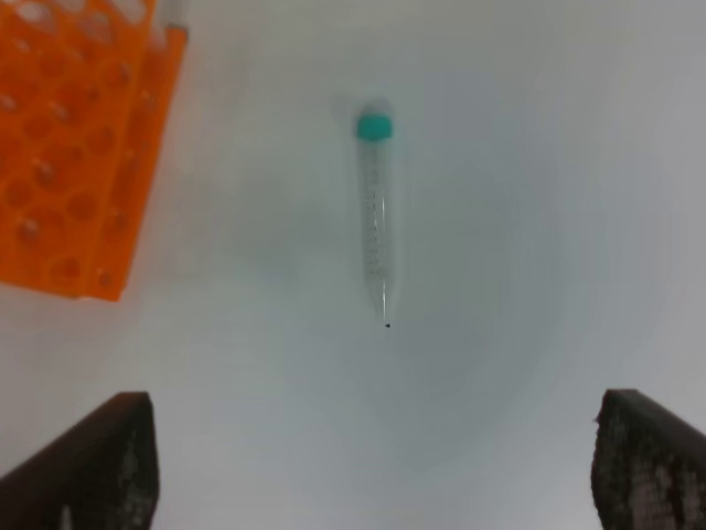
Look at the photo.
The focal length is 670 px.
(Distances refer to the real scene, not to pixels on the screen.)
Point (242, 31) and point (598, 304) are 0.265 m apart.
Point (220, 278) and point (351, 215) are 0.085 m apart.
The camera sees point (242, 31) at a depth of 0.412 m.
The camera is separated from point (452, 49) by 0.403 m.
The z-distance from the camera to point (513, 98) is 0.396 m.
